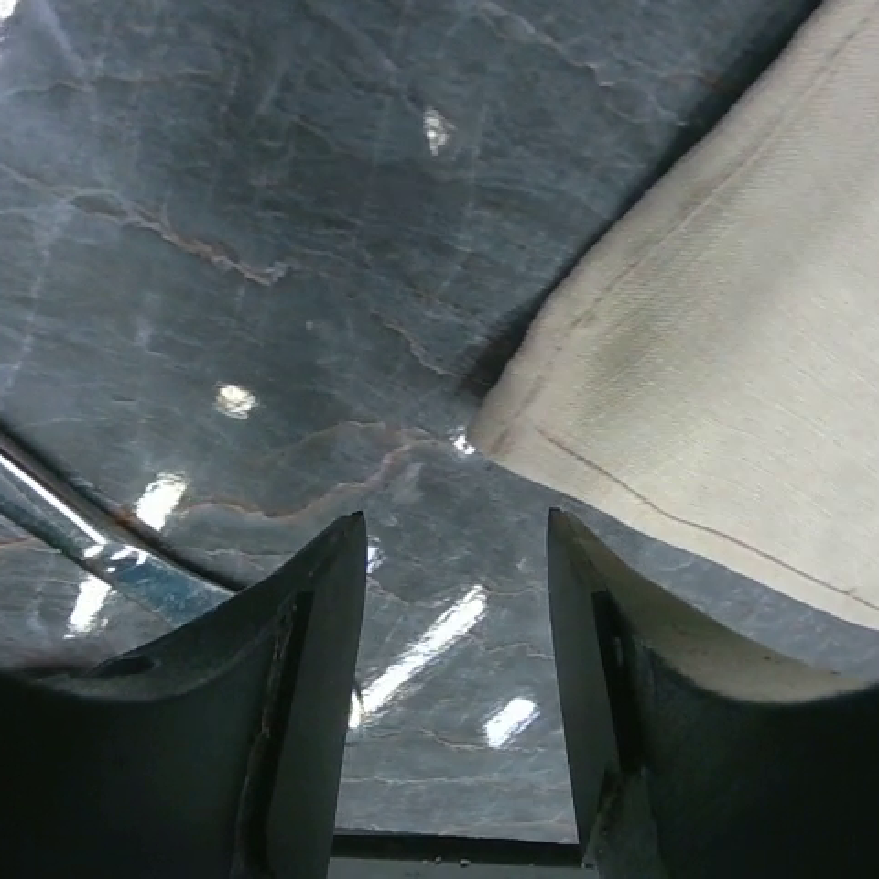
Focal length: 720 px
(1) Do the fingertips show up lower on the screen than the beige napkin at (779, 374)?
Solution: Yes.
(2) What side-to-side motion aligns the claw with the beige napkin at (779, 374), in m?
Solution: Roughly 0.081 metres to the right for the beige napkin.
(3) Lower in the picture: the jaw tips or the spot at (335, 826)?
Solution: The spot at (335, 826) is lower in the picture.
